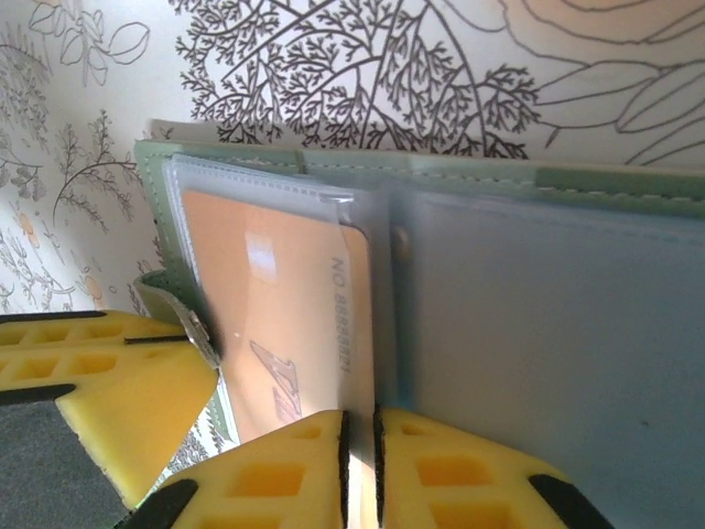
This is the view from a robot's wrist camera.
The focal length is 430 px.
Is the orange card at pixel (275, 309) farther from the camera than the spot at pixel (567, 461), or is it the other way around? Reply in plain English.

The orange card at pixel (275, 309), by depth.

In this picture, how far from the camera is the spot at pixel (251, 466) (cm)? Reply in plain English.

Approximately 7.0cm.

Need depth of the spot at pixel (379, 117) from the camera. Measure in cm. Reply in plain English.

The depth is 7.5cm.

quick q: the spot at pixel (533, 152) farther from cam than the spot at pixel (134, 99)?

no

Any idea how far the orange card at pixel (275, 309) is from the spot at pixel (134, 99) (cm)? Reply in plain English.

They're about 7.2cm apart.

